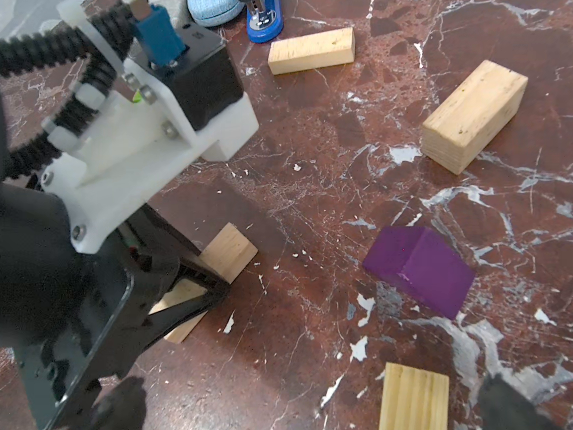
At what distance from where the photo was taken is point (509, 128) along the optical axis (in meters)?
0.212

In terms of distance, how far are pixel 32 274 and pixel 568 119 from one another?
289 mm

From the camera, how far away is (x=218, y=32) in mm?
365

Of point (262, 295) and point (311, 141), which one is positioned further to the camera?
point (311, 141)

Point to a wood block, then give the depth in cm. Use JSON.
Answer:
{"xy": [412, 428], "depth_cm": 15.5}

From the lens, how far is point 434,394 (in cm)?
15.7

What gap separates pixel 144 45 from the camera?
0.120 metres

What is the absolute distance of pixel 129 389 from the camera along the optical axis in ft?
0.301

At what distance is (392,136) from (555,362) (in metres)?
0.155

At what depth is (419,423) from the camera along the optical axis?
0.155 metres

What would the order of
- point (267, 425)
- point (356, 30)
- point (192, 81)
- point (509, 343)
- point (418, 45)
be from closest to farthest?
point (192, 81), point (509, 343), point (267, 425), point (418, 45), point (356, 30)

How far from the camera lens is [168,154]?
139 mm

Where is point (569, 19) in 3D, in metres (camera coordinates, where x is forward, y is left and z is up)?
(0.230, -0.209, 0.135)

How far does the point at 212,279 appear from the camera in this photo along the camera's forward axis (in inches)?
8.08

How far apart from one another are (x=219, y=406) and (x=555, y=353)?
180mm

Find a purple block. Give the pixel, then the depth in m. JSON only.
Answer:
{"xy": [420, 270], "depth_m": 0.171}

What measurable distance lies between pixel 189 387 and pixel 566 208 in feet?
0.794

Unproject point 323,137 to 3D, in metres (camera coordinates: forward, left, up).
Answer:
(0.259, -0.029, 0.057)
